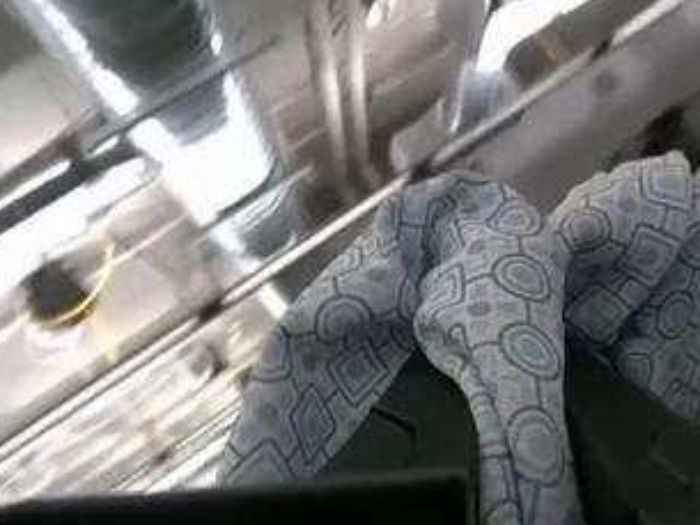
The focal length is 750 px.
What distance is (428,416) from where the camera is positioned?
76 millimetres

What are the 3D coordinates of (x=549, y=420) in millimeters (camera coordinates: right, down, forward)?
(21, 17, 76)

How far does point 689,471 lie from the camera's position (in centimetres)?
6.1

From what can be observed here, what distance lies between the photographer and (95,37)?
1.851 meters

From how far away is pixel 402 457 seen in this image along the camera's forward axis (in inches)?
2.64

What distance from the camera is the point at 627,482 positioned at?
0.200 feet

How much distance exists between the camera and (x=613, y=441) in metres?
0.068

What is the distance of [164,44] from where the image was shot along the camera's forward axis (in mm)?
1990

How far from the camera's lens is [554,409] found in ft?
0.254

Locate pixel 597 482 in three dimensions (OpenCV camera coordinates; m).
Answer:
(0.023, 0.020, 0.067)

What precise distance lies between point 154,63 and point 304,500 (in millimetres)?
2136

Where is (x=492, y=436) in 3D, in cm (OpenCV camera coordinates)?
(1.4, 1.7, 7.2)

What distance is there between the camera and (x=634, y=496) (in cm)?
5.9
